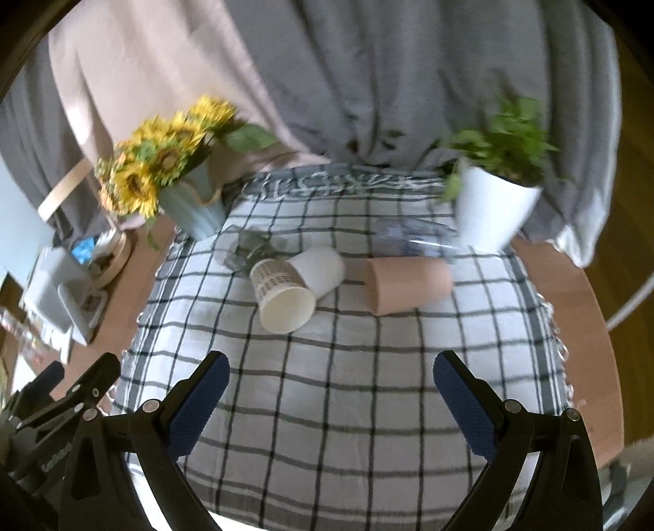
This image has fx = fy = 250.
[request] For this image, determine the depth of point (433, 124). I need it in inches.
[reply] About 14.0 in from the camera.
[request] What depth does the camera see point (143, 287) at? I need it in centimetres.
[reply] It's 42.5 cm away.
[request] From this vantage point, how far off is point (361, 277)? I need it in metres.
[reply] It's 0.377 m away.
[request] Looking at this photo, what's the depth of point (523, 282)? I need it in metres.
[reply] 0.325 m, roughly.
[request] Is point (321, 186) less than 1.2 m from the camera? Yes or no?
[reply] Yes
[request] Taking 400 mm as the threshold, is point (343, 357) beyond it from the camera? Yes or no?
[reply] No
